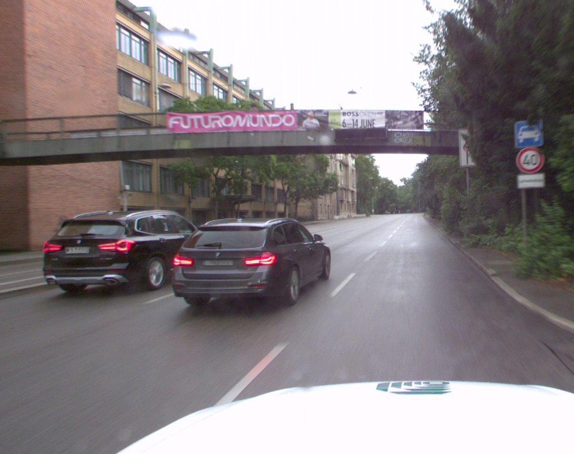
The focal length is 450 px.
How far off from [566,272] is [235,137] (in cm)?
1718

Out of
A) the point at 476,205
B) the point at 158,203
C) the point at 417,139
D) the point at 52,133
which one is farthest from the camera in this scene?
the point at 158,203

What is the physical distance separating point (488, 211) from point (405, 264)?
5.29 meters

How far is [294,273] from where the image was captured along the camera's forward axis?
780 cm

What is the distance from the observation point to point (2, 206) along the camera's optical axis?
29.8 m

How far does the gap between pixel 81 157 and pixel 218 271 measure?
20730 mm

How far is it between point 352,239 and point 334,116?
7.05 metres

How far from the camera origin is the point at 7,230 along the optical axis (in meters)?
29.8

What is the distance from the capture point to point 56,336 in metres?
6.88

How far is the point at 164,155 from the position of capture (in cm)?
2448

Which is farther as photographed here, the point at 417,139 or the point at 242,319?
the point at 417,139

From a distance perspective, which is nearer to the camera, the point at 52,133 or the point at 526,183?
the point at 526,183

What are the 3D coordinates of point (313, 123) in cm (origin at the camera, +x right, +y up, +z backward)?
(146, 484, -2160)

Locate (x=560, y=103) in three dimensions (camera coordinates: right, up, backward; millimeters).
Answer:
(5777, 2588, -8337)

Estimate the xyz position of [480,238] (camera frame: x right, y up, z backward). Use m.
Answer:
(6.98, -0.45, -15.04)

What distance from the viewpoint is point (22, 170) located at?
96.5 ft

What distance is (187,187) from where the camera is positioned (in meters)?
54.7

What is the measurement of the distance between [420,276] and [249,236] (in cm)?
508

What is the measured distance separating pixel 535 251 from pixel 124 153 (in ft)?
65.9

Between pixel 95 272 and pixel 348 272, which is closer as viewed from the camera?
pixel 95 272

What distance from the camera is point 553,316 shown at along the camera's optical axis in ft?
18.0

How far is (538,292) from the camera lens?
7.07 meters

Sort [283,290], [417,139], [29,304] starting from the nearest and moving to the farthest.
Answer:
[283,290]
[29,304]
[417,139]
